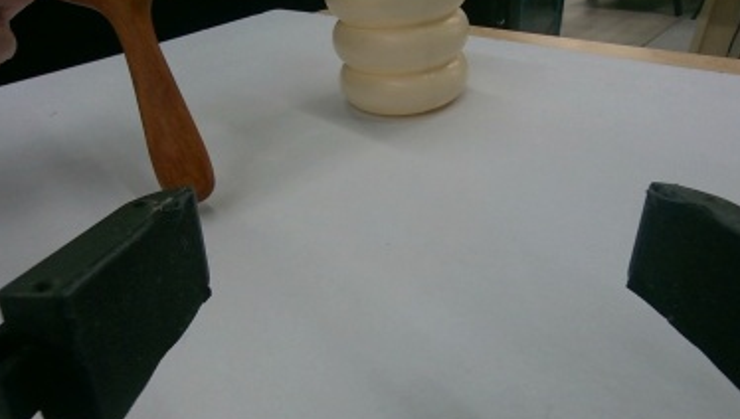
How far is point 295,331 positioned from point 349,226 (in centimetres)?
6.8

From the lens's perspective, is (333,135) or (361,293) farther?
(333,135)

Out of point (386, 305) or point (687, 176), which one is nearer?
point (386, 305)

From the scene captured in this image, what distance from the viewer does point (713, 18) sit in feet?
3.881

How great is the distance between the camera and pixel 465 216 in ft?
0.734

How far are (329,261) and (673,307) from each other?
0.495 ft

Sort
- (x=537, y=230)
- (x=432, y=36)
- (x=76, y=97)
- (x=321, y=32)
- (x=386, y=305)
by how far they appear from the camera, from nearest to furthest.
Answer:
(x=386, y=305), (x=537, y=230), (x=432, y=36), (x=76, y=97), (x=321, y=32)

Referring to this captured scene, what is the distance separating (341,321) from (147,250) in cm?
11.8

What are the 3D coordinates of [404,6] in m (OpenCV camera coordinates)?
(0.022, -0.130, 0.274)

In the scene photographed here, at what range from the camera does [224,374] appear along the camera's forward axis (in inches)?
6.57

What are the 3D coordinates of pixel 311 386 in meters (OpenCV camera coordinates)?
(-0.021, 0.065, 0.158)

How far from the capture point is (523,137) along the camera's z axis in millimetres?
282

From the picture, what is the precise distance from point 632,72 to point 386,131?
217 millimetres

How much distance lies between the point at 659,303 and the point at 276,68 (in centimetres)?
43.6

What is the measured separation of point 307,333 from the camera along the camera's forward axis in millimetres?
178

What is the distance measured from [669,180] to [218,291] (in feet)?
0.789

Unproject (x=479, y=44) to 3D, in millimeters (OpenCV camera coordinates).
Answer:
(116, -174, 447)

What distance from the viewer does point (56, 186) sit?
302 mm

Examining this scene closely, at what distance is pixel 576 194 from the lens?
8.94 inches

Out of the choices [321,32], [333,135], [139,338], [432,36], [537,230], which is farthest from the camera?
[321,32]

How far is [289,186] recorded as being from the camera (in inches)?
10.53

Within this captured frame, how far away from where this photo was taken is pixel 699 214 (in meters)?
0.074
